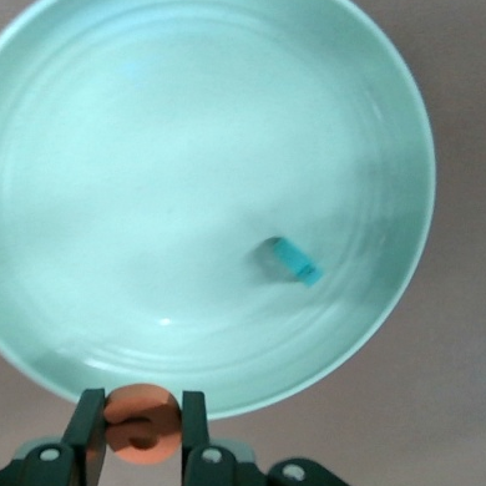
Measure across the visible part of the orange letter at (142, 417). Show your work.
Physical size ≈ 2.5 cm
Edges: (142, 384), (142, 464)
Size in pixels = 464 - 384 = 80 px
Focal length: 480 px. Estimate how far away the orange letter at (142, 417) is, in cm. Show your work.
Distance from the camera = focal length * physical size / size in pixels = 480 * 2.5 / 80 = 15.0 cm
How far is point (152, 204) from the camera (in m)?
0.212
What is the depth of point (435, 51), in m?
0.198
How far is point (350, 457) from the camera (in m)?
0.293
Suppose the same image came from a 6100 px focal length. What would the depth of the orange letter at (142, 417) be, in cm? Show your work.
Distance from the camera = focal length * physical size / size in pixels = 6100 * 2.5 / 80 = 190.6 cm
